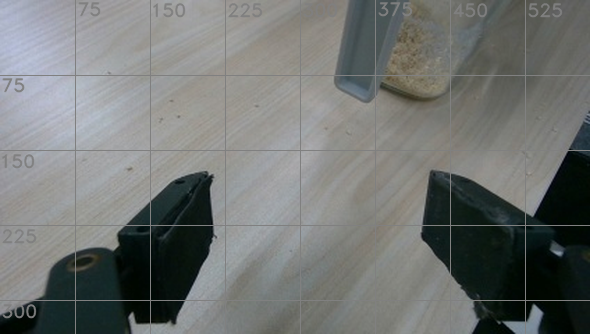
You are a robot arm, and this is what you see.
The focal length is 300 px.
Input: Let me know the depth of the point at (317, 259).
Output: 13.0cm.
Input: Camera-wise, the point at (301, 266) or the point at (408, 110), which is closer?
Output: The point at (301, 266).
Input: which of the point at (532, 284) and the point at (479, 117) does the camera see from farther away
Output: The point at (479, 117).
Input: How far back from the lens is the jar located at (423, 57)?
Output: 15.9cm.
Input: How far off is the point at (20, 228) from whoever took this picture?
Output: 13.6cm.
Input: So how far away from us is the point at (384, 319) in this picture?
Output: 11.8cm.
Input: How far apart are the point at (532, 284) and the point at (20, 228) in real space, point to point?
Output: 18.9cm.
